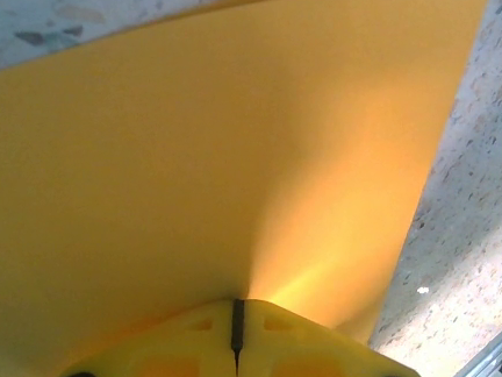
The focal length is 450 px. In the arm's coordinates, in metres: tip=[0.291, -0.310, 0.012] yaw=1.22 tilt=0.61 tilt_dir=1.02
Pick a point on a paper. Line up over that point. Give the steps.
Paper: at (237, 147)
Spot straight below the gripper: (232, 318)
Gap right in the picture ~ 0.000 m
Gap up in the picture ~ 0.044 m
Picture right, in the arm's axes = (cos(yaw), sin(yaw)) = (cos(1.22), sin(1.22)) = (0.344, 0.939)
Picture up, in the arm's axes = (-sin(yaw), cos(yaw)) = (-0.939, 0.344)
Move = gap right * picture right + gap up * picture up = 0.000 * (0.344, 0.939) + 0.044 * (-0.939, 0.344) = (-0.041, 0.015) m
New position = tip + move = (0.291, -0.310) + (-0.041, 0.015) = (0.250, -0.295) m
Length of the move = sqrt((-0.041)**2 + 0.015**2) = 0.044 m
Lined up before the move (within 0.02 m)? 0.044 >= 0.02, so no
